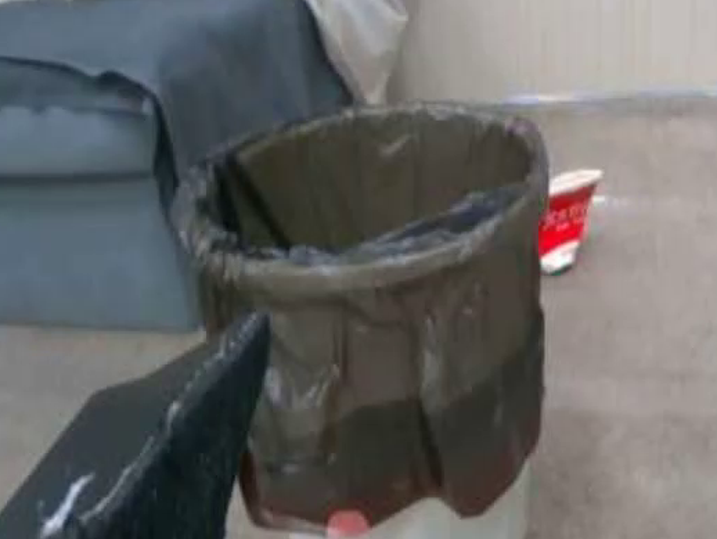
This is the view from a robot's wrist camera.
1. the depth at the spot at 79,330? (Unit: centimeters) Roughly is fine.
96
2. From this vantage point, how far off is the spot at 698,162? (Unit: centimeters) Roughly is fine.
105
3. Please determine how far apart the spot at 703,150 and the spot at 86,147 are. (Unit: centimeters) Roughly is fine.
92
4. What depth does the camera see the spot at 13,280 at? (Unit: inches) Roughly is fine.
38
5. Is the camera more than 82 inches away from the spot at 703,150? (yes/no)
no
